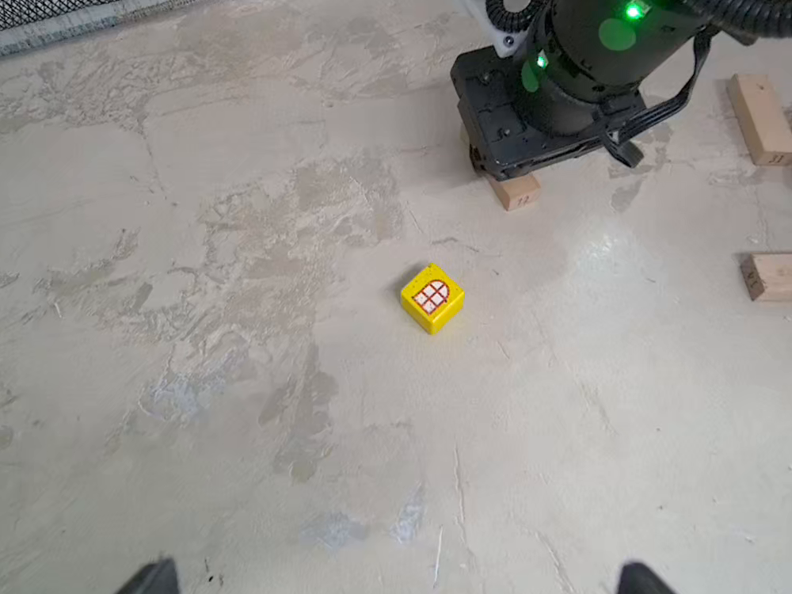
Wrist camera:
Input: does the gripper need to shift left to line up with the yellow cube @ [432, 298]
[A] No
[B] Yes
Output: A
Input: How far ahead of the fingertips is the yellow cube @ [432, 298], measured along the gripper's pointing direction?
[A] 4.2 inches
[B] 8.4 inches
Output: B
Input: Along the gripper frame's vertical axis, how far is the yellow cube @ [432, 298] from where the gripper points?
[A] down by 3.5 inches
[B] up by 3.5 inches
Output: A
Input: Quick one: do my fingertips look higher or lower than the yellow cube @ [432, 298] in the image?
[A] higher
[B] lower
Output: B
